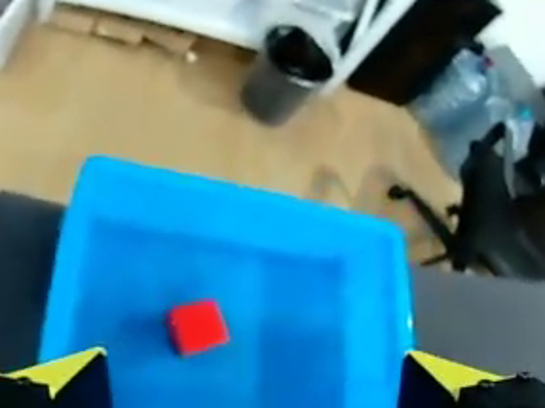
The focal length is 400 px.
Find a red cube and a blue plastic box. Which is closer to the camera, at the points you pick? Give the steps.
Red cube: pixel (196, 323), depth ≈ 24.1 cm
Blue plastic box: pixel (306, 279), depth ≈ 31.9 cm
Comparison: 24.1 < 31.9
Answer: red cube
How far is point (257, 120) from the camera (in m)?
1.33
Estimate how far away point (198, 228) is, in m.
0.28
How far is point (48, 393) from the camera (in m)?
0.07
